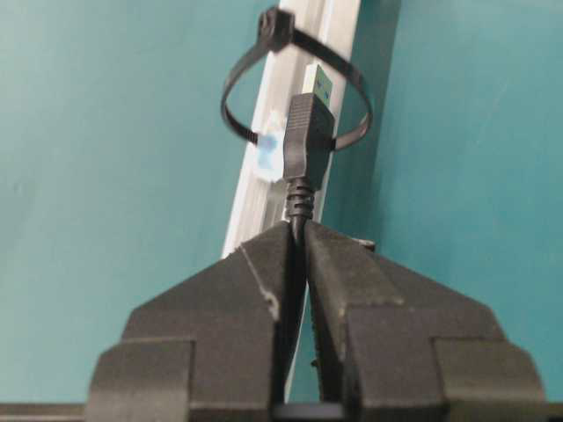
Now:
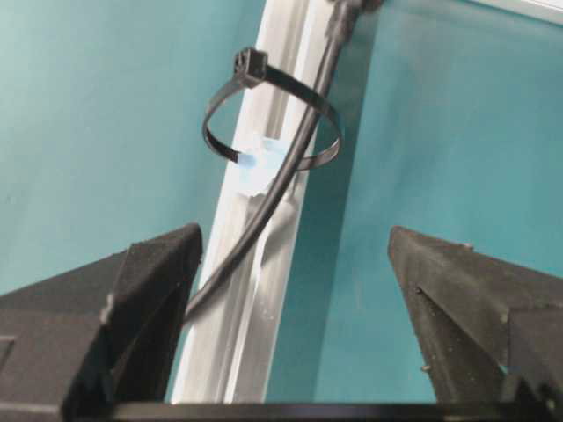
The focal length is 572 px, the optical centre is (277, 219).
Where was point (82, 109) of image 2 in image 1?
[92, 93]
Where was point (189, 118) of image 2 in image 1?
[205, 102]
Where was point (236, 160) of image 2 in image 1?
[256, 142]
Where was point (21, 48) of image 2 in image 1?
[29, 30]
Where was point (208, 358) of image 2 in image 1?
hidden
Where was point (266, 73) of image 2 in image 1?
[293, 35]
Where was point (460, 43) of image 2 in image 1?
[490, 22]
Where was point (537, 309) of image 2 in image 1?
on the gripper
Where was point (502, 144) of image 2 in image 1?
[537, 128]
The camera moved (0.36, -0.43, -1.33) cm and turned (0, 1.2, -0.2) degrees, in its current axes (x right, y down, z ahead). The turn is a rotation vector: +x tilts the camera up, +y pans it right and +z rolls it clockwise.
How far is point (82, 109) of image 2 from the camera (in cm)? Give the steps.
Same point in image 1: (92, 93)
Lens distortion: small
Corrected for the turn = (92, 93) rotated by (0, -1.2, 0.2) degrees = (79, 91)
Shift in y = 91 - 109 = -18 px
Pixels from centre = 91 - 219 = -128 px
Depth = (focal length * move down - pixels from centre * move ahead) / shift = (572 * (-0.43) - (-128) * (-1.33)) / (-18) = (-245.96 - 170.24) / (-18) = -416.2 / (-18) = 23.1 cm
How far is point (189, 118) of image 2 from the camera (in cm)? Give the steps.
Same point in image 1: (205, 102)
Lens distortion: small
Corrected for the turn = (205, 102) rotated by (0, -1.2, 0.2) degrees = (193, 101)
Shift in y = 101 - 118 = -17 px
Pixels from centre = 101 - 219 = -118 px
Depth = (focal length * move down - pixels from centre * move ahead) / shift = (572 * (-0.43) - (-118) * (-1.33)) / (-17) = (-245.96 - 156.94) / (-17) = -402.9 / (-17) = 23.7 cm
